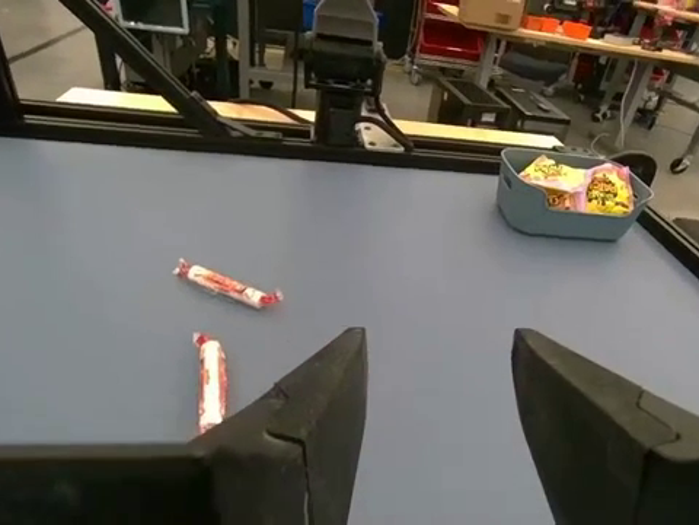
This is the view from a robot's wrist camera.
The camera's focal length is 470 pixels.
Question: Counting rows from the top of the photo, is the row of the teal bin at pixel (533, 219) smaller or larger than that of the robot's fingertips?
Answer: The row number is smaller for the teal bin at pixel (533, 219).

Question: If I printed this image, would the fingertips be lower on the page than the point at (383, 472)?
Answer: No.

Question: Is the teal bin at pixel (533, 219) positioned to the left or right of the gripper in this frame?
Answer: Right, that's it.

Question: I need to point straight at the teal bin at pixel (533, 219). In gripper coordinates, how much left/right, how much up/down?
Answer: To center the teal bin at pixel (533, 219) on the tool axis, the gripper moves 13.1 centimeters to the right and 7.5 centimeters down.

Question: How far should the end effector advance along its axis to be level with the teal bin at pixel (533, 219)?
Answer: The teal bin at pixel (533, 219) is 38.6 centimeters ahead.

